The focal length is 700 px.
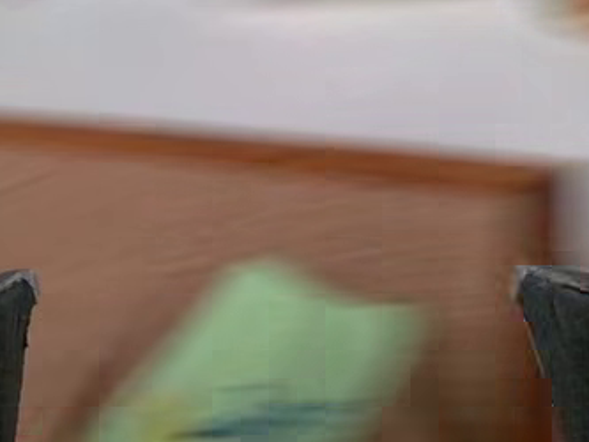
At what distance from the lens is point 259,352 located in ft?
0.581

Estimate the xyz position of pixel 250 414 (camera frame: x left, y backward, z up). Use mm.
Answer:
(10, -162, -46)

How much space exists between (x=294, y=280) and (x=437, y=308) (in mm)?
40

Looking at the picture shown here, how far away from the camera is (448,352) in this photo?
0.176m

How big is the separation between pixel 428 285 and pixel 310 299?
32 millimetres

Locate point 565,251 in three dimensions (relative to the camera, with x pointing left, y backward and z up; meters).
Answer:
(-0.074, -0.204, -0.009)

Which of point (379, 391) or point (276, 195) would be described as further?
point (276, 195)

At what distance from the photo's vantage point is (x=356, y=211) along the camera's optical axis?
0.223 m

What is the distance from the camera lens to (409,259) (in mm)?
204

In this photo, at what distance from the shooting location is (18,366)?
0.092m

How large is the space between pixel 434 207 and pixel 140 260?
0.300ft

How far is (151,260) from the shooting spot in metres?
0.208

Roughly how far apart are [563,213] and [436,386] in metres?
0.080

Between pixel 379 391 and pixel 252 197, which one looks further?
pixel 252 197

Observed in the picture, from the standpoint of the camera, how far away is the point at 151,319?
0.189 m

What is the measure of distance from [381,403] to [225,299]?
5.4 cm

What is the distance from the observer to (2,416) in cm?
8.2

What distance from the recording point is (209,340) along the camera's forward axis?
18.1 cm

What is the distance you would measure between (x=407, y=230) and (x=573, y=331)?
122 millimetres

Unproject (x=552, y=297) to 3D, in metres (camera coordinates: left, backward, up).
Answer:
(-0.035, -0.100, -0.011)
